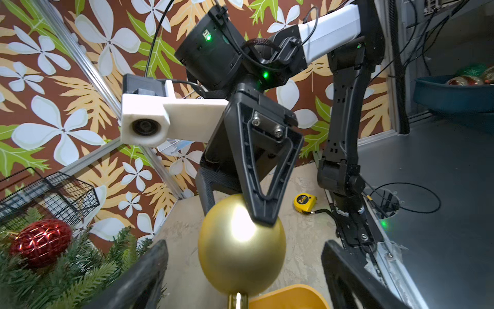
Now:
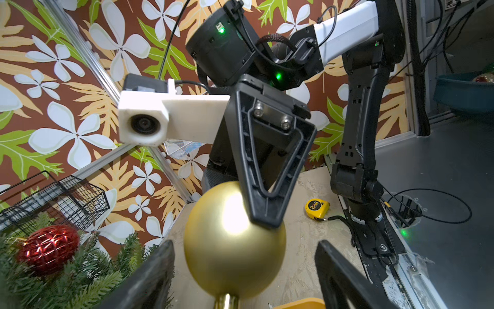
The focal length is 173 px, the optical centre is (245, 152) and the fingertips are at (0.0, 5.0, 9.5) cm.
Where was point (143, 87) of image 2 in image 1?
[143, 89]
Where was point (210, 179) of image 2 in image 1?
[205, 177]
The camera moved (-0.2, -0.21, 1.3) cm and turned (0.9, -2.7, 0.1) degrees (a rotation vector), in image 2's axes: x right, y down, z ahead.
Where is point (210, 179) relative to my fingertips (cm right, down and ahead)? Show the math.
In image 1: (205, 177)
Lens distortion: small
With the camera's turn undone = (205, 177) rotated by (-0.9, 2.7, -0.1) degrees = (213, 180)
Parallax in x = 213 - 210 = 3 px, too small to triangulate
Depth by eye ~ 15.3 cm
Right of the camera ~ -3.1 cm
Down from the camera ~ 2.2 cm
From the fingertips = (right, down, depth) - fingertips = (-3.1, 2.2, 15.3) - (0.0, 5.0, 9.5) = (-3.1, -2.8, 5.8) cm
Would the fingertips close on that exact spot? no
